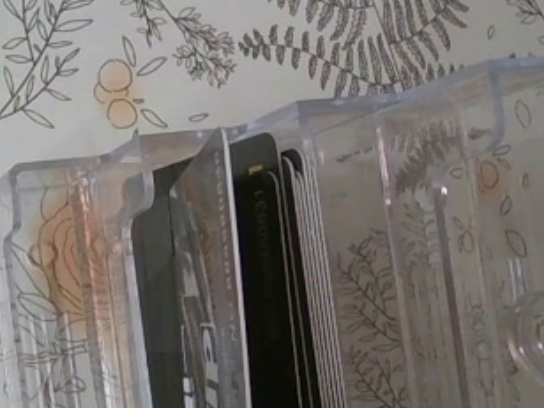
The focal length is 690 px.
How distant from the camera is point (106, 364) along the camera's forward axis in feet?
0.586

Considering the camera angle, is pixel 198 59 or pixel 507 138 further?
pixel 507 138

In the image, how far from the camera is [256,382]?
0.121 meters

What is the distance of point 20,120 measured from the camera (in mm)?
178

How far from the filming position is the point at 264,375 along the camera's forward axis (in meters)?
0.121

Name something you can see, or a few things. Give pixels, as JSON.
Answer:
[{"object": "clear box", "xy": [468, 246]}]

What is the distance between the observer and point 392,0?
22.6cm

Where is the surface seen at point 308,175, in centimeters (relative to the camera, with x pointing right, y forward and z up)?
(0.6, 12.1, 0.5)

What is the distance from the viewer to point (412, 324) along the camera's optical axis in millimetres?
216

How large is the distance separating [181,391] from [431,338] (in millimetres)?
105

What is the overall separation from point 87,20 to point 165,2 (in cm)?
2.3

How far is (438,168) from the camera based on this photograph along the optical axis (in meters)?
0.226

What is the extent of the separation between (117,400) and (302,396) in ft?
0.255

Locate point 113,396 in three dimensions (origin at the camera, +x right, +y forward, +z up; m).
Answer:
(-0.042, 0.178, -0.051)

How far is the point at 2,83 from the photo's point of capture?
178mm

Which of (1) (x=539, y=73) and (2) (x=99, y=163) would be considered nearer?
(2) (x=99, y=163)

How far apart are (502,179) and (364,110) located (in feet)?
0.184

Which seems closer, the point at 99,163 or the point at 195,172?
the point at 195,172
